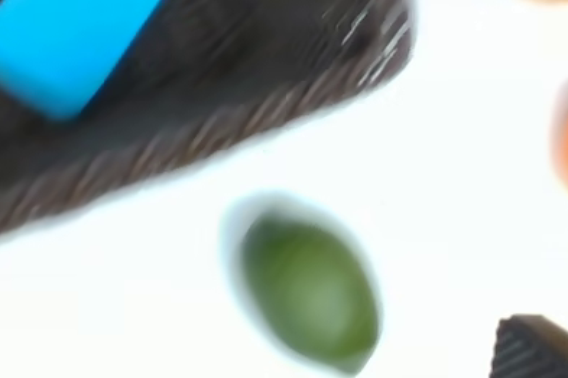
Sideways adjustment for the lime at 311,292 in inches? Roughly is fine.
Right by 2 inches
